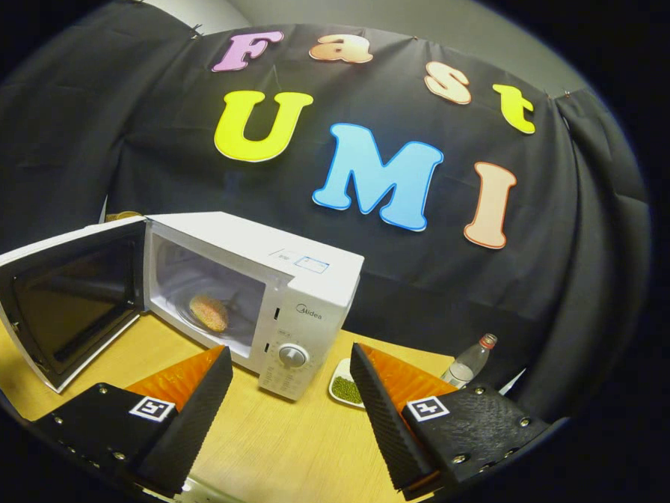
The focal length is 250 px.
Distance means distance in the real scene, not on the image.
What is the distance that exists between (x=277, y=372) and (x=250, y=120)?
2.774ft

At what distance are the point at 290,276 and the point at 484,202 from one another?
64.1cm

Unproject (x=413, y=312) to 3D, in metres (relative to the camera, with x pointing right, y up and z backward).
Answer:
(0.246, -0.209, -0.687)

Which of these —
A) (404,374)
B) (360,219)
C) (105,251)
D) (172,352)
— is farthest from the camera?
(360,219)

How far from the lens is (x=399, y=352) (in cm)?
59.8

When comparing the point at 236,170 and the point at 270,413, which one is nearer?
the point at 270,413

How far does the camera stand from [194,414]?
0.206 ft

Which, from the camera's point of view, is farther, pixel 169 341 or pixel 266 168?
pixel 266 168

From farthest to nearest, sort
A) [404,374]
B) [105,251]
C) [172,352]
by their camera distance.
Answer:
[172,352]
[105,251]
[404,374]

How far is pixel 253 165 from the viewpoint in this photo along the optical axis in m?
0.702

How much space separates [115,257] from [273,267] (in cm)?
30.9

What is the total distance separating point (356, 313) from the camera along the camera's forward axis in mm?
721

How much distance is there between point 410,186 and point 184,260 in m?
0.657

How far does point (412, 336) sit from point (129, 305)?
78.3 centimetres

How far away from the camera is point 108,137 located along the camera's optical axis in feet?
1.803

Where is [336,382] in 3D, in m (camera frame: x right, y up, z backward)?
(0.014, -0.295, -0.413)

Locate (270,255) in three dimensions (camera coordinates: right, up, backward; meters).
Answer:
(-0.099, -0.007, -0.355)

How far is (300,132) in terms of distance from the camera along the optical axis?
66.7cm

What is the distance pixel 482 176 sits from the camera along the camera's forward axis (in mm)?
605

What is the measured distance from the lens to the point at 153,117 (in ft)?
2.116

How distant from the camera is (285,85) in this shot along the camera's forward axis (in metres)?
0.647

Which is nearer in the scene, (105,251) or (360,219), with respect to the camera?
(105,251)

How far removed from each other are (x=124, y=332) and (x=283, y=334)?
0.344 metres
